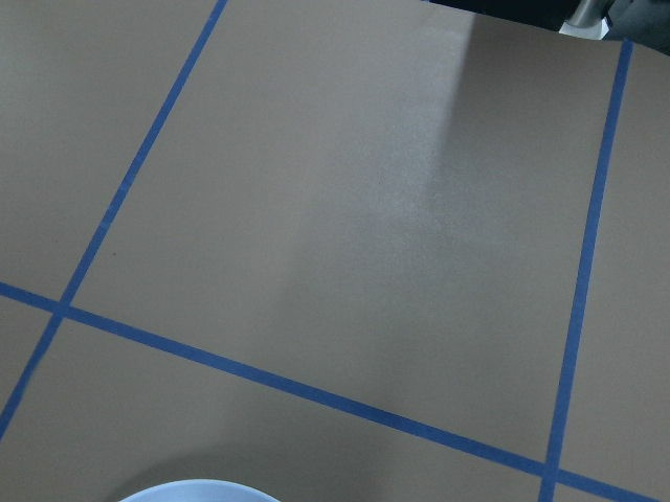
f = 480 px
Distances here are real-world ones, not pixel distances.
* **dist the point at (628, 389) to the point at (511, 486):** 11.9 cm
* **estimated 3D distance, the point at (298, 346) to the point at (151, 167):** 21.2 cm
* **the point at (222, 168) ↔ the point at (384, 415) distance:** 25.4 cm
